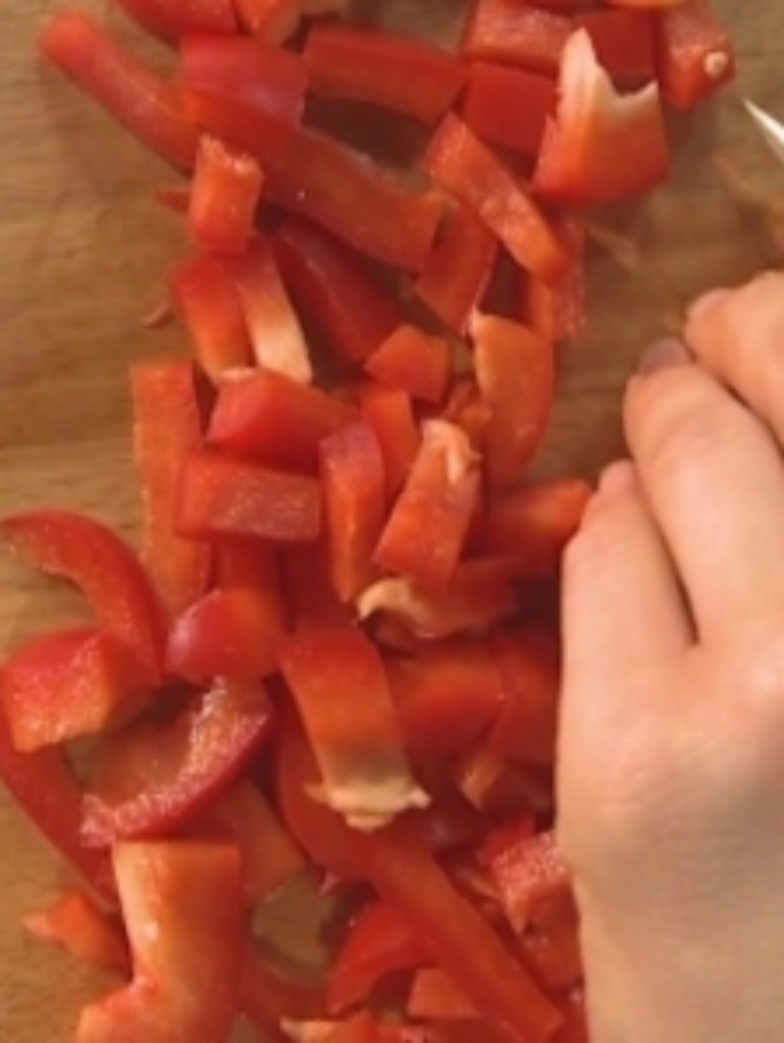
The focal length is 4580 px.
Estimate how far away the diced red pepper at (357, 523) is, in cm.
57.9
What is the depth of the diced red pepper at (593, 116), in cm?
58.8
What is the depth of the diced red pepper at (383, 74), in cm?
58.6
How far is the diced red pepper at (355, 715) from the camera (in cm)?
57.8
